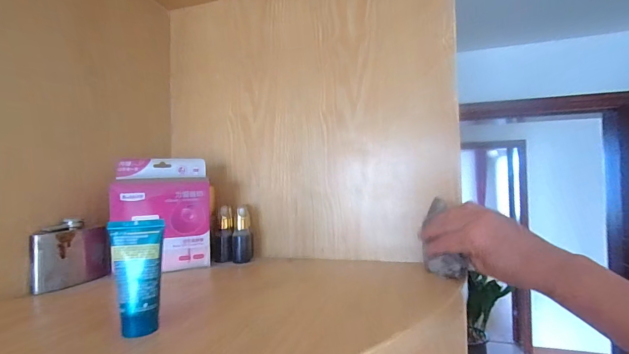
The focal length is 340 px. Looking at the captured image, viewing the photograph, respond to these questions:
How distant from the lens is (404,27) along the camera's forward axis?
1.721ft

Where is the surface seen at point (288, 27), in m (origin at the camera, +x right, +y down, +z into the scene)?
(-0.045, -0.259, 0.586)

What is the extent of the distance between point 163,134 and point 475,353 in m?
2.587

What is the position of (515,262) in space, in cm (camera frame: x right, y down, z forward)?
(21.3, 9.1, 35.9)

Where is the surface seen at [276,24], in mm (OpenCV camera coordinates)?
(-66, -266, 590)

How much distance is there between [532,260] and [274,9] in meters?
0.533

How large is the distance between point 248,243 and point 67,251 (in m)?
0.232

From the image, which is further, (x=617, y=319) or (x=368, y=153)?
(x=368, y=153)

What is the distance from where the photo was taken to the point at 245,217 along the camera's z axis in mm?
536

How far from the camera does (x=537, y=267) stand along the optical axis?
0.352 m

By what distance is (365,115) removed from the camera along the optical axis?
539 mm

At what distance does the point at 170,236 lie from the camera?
0.468 meters

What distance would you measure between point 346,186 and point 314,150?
0.080 meters

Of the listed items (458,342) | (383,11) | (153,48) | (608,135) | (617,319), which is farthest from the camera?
(608,135)

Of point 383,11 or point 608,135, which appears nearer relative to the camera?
point 383,11

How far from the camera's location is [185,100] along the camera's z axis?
0.613 metres

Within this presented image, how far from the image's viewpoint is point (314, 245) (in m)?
0.551

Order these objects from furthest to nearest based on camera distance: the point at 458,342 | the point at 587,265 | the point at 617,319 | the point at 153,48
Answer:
the point at 153,48 > the point at 458,342 > the point at 587,265 > the point at 617,319

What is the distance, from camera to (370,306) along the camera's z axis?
31.7 cm

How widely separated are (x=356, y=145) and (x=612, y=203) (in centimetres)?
198.1

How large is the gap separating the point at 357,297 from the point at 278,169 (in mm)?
284

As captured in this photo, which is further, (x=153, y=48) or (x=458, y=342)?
(x=153, y=48)

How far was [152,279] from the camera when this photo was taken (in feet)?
0.915
